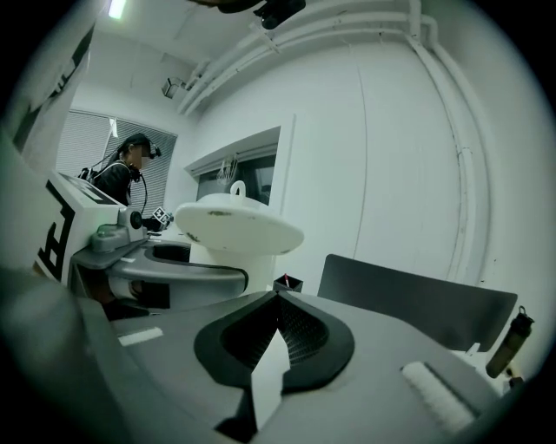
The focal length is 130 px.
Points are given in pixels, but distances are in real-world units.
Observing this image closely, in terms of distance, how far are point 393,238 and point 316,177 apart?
0.480 metres

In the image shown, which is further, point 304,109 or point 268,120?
point 268,120

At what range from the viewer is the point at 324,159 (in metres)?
0.650

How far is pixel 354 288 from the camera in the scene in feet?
1.170

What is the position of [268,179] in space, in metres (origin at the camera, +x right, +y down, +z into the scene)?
(-0.098, -0.426, 1.227)

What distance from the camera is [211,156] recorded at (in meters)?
1.368

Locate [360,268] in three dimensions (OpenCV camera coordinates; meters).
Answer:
(0.247, 0.139, 0.352)

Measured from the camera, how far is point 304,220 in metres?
0.708

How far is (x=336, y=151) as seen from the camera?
61.3 cm

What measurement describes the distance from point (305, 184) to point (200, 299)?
721mm

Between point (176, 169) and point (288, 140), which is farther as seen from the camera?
point (176, 169)

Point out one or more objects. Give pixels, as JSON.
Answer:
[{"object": "person", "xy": [126, 173]}]

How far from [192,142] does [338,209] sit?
2.465 m

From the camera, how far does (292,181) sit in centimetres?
75.4

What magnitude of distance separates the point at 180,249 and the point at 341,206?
644mm

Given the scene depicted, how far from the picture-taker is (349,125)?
568 millimetres

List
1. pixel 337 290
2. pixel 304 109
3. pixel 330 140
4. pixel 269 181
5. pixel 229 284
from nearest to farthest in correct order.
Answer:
pixel 229 284 → pixel 337 290 → pixel 330 140 → pixel 304 109 → pixel 269 181

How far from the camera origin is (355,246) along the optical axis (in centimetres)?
56.2
